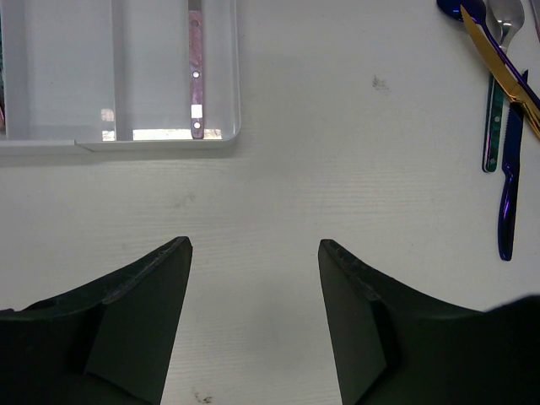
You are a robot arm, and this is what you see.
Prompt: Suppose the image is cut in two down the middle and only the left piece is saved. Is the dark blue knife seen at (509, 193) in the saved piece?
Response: No

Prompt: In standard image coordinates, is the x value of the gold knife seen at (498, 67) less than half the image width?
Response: No

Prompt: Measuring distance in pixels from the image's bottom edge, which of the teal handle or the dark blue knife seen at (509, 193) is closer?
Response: The dark blue knife

